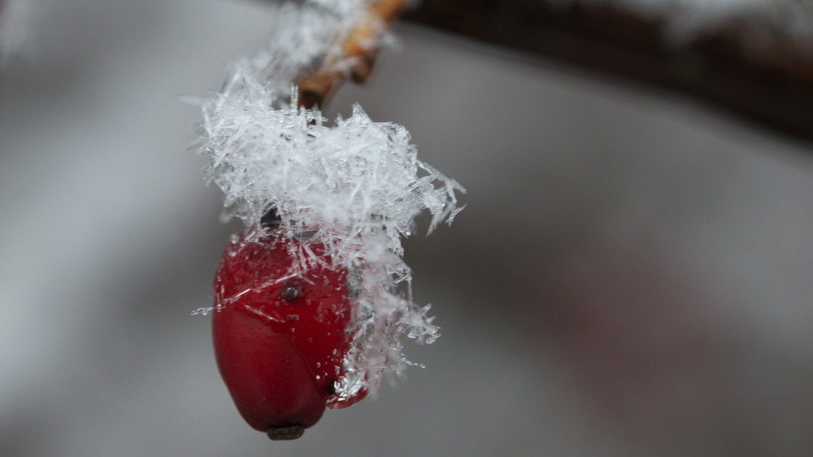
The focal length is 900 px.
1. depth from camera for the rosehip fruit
Approximately 0.055 meters.
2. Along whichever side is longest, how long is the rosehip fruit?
Estimated 0.013 meters.
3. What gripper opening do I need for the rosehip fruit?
My estimate is 0.008 meters.
